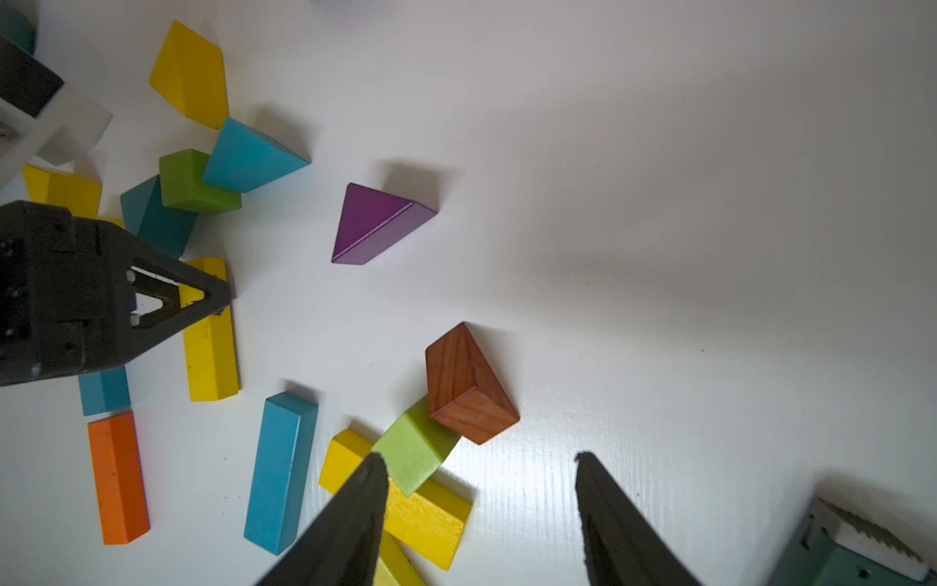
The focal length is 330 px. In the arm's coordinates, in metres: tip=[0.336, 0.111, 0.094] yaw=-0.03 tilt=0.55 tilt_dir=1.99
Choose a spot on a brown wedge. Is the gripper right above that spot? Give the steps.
Brown wedge: at (469, 386)
Going straight down, the gripper lands at: (517, 393)
Offset right in the image: about -0.019 m
Offset up in the image: about 0.008 m
Image right, in the arm's axes = (cos(yaw), sin(yaw)) = (cos(-0.03), sin(-0.03)) = (1.000, -0.030)
Image up, in the arm's axes = (-sin(yaw), cos(yaw)) = (0.030, 1.000)
Move = offset right * image right + offset up * image up = -0.019 * (1.000, -0.030) + 0.008 * (0.030, 1.000) = (-0.019, 0.009) m
Goal = tip + move = (0.336, 0.111) + (-0.019, 0.009) = (0.317, 0.120) m
Length of the move = sqrt((-0.019)^2 + 0.009^2) = 0.021 m
Lined up (within 0.02 m)? 0.021 >= 0.02, so no
